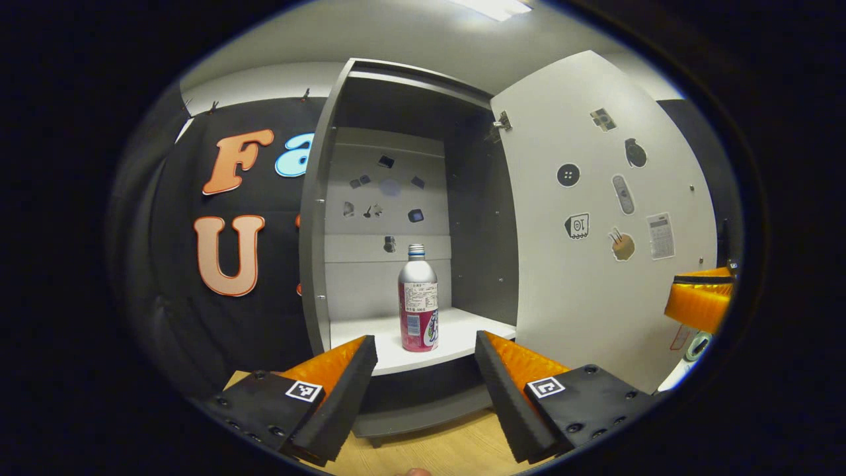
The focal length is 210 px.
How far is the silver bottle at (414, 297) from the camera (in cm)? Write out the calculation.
True span ≈ 6.3 cm
Endpoints: (398, 298), (437, 297)
Apparent span = √((437 - 398)² + (298 - 297)²) = 39 px
Distance = focal length · true span / apparent span = 210 · 6.3 / 39 = 33.9 cm
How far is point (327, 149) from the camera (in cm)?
30.2
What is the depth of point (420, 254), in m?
0.35
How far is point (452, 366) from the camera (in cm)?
52.6
